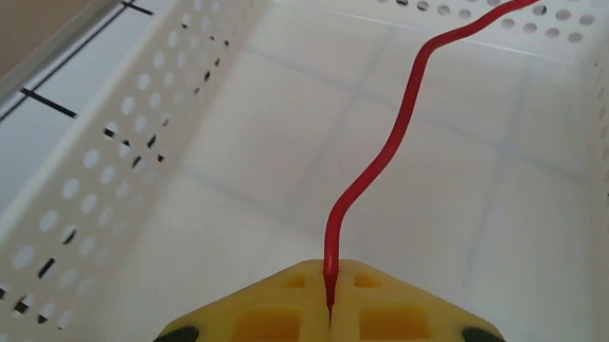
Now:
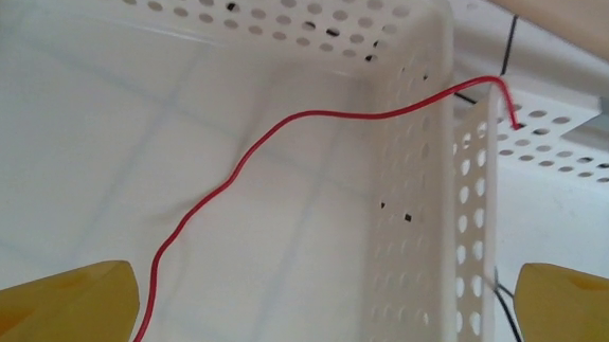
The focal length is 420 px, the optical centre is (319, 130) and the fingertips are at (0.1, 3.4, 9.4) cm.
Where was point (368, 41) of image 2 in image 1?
[574, 17]
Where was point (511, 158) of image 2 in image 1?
out of view
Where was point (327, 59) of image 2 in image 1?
[528, 41]
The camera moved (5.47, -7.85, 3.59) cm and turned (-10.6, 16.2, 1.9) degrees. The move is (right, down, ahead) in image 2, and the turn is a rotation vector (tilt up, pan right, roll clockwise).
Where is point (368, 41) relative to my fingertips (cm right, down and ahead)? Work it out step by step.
Same point in image 1: (574, 17)
Lens distortion: small
With the camera's turn undone = (574, 17) rotated by (10.6, -16.2, -1.9) degrees = (438, -59)
Disparity in y = -59 - 41 = -100 px
Pixels from centre = -59 - 130 = -189 px
Depth = (focal length * move down - pixels from centre * move ahead) / disparity = (420 * (-7.85) - (-189) * 3.59) / (-100) = (-3297 - (-678.51)) / (-100) = -2618.49 / (-100) = 26.2 cm
Right of the camera = (x - centre x) * depth / focal length = (368 - 319) * 26.2 / 420 = 3.1 cm
Down from the camera = (y - centre y) * depth / focal length = (41 - 130) * 26.2 / 420 = -5.6 cm
Offset = (right, down, depth) - fingertips = (3.1, -5.6, 26.2) - (0.1, 3.4, 9.4) = (3.0, -9.0, 16.8) cm
Between the fingers? no
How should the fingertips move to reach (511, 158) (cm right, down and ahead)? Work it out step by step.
Same point in image 1: out of view, so can't triangulate
Estimated depth ≈ 26.5 cm
Right of the camera = (x - centre x) * depth / focal length = (511 - 319) * 26.5 / 420 = 12.1 cm
Down from the camera = (y - centre y) * depth / focal length = (158 - 130) * 26.5 / 420 = 1.8 cm
Offset = (right, down, depth) - fingertips = (12.1, 1.8, 26.5) - (0.1, 3.4, 9.4) = (12.0, -1.6, 17.1) cm
Between the fingers? no
